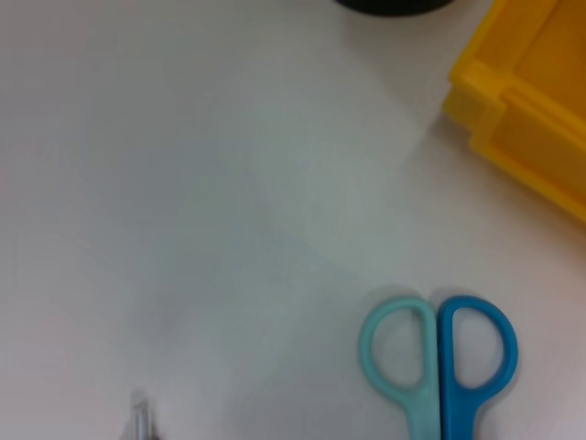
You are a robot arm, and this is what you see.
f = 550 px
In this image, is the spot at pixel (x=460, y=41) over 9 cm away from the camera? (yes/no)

Yes.

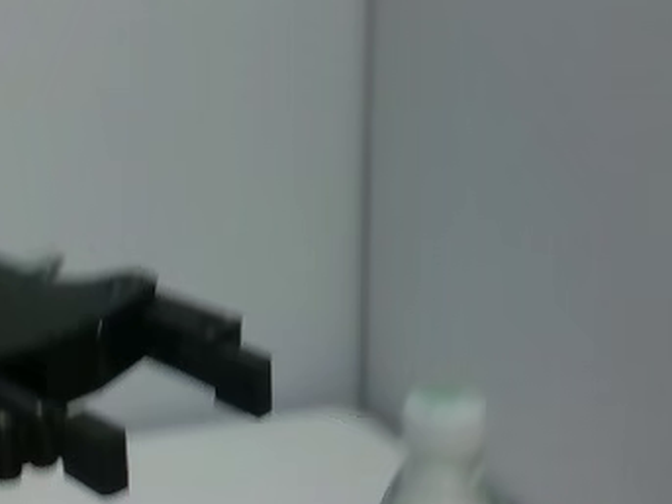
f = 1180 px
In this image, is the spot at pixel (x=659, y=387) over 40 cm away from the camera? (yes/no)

Yes.

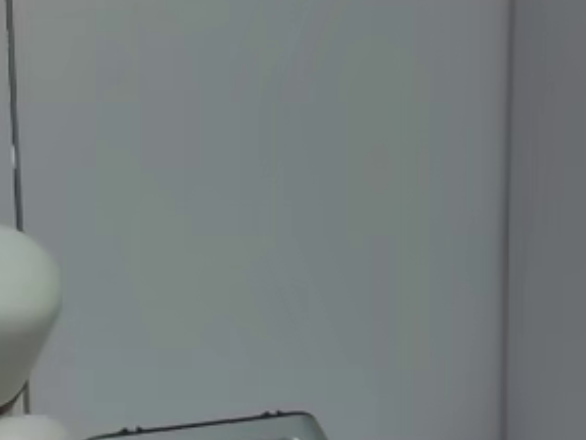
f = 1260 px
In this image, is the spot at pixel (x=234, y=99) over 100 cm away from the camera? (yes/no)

No.

